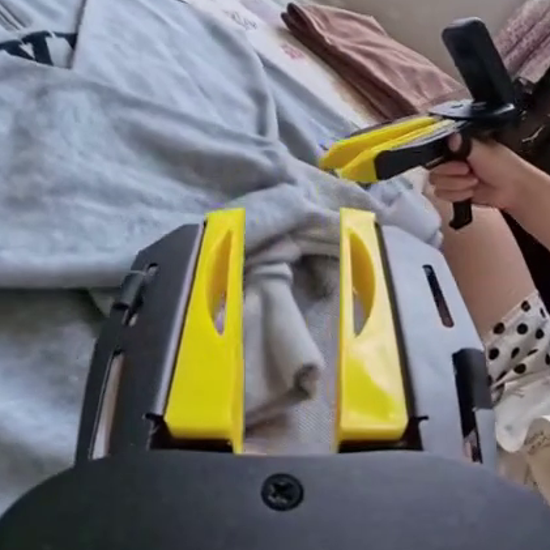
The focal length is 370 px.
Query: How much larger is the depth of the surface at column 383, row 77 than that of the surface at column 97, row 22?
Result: Something like 27.8 cm.
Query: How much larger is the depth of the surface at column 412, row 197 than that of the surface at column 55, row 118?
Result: Something like 19.7 cm.
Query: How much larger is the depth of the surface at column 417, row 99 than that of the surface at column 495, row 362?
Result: Something like 17.6 cm.
